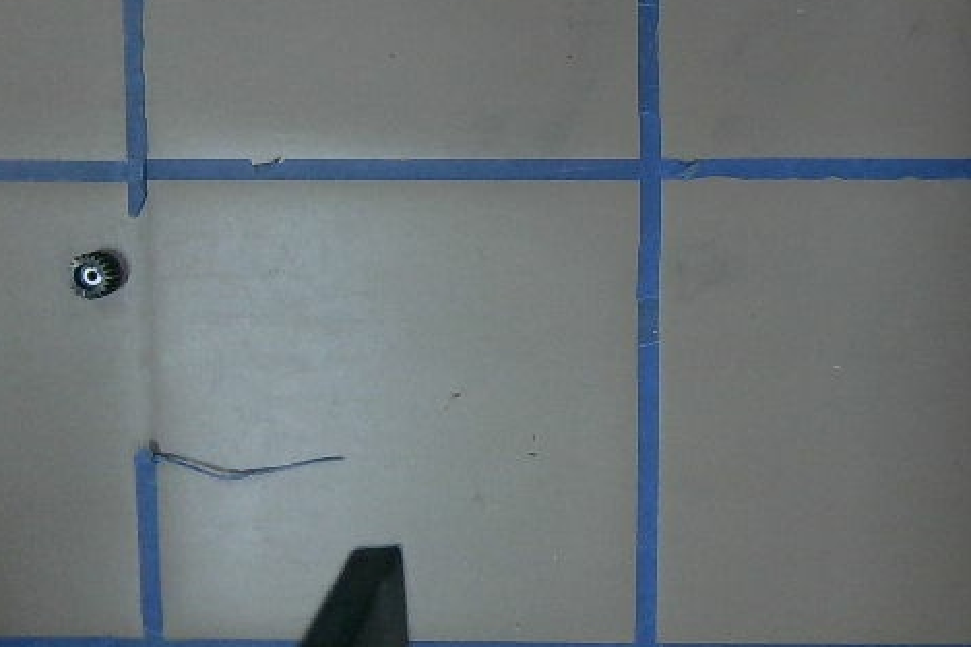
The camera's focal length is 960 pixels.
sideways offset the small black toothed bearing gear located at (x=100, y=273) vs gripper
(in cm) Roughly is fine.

Something like 26 cm left.

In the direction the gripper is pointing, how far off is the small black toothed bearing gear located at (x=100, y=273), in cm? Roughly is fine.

30 cm forward.

